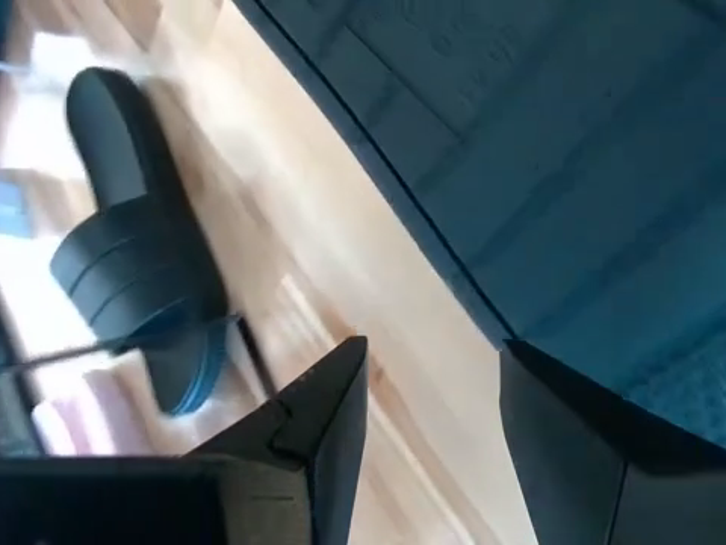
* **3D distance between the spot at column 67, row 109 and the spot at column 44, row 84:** 18.7 cm
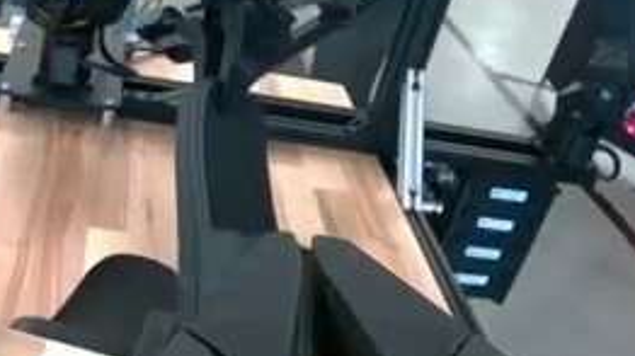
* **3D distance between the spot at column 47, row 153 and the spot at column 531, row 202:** 56.7 cm
